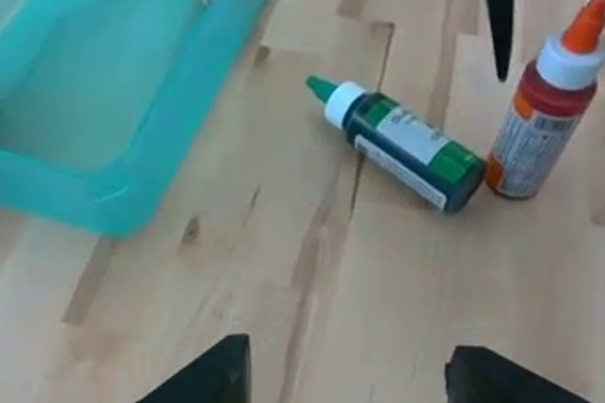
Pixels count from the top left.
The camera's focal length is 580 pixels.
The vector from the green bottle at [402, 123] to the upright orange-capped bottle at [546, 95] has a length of 7.6 cm.
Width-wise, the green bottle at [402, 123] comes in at 3.3 cm.
